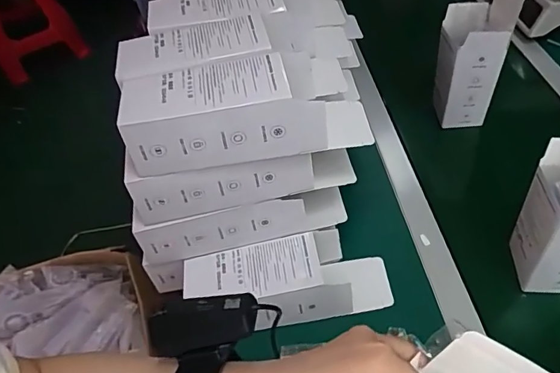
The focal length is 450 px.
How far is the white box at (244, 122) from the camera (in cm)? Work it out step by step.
Endpoints: (125, 144), (361, 109)
True size ≈ 25.0 cm
Size in the image = √((361 - 125)² + (144 - 109)²) = 239 px
Distance = focal length · true size / size in the image = 450 · 25.0 / 239 = 47.1 cm
